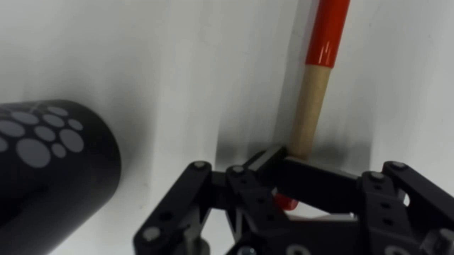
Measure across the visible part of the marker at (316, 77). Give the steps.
Physical span ≈ 1.3 cm
Opposite edges: (303, 74), (328, 80)
Span in the image = √((328 - 303)² + (80 - 74)²) = 26 px
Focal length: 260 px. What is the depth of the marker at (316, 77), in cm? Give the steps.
Depth = focal length × physical span / span in the image = 260 × 1.3 / 26 = 13.0 cm
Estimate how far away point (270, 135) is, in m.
0.161
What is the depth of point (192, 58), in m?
0.158
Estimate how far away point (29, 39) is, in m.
0.166
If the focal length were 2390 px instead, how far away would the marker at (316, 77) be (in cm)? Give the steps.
Depth = focal length × physical span / span in the image = 2390 × 1.3 / 26 = 119.5 cm
